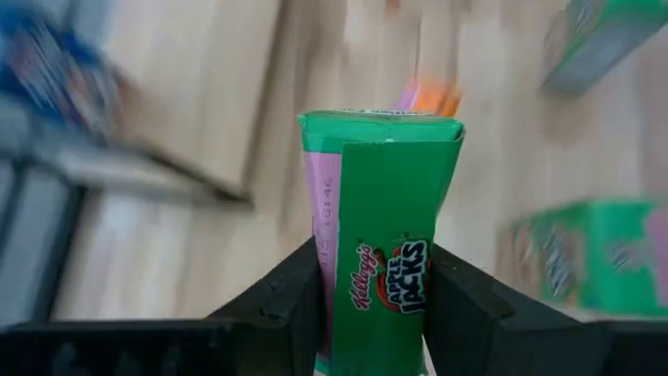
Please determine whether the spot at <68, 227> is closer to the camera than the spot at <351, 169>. No.
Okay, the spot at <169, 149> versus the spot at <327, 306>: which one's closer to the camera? spot at <327, 306>
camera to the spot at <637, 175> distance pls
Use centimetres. 33
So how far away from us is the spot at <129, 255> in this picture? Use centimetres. 37
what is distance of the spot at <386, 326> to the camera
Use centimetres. 8
